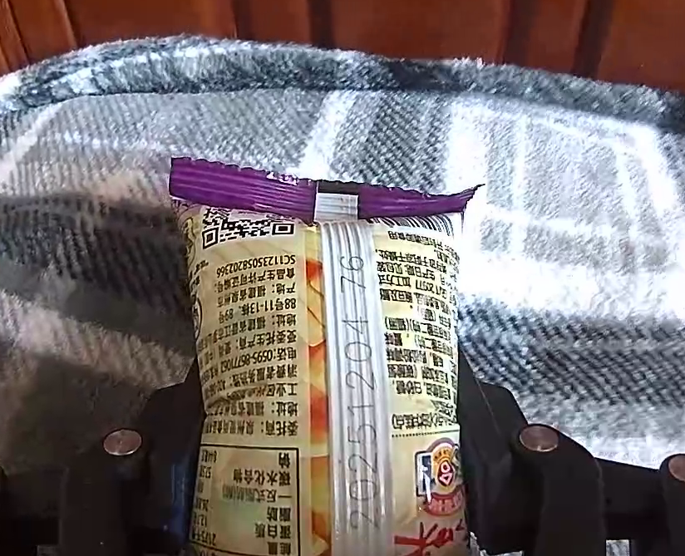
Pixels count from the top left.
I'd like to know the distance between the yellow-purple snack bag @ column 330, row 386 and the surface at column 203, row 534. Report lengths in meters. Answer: 0.034 m
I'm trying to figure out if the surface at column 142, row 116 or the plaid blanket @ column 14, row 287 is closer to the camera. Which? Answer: The plaid blanket @ column 14, row 287
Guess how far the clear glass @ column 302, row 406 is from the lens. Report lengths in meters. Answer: I can't see the clear glass here.
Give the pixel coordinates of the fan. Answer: I can't answer that: there isn't a fan in the photo.
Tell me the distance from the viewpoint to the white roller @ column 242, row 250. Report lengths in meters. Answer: I can't see the white roller here.
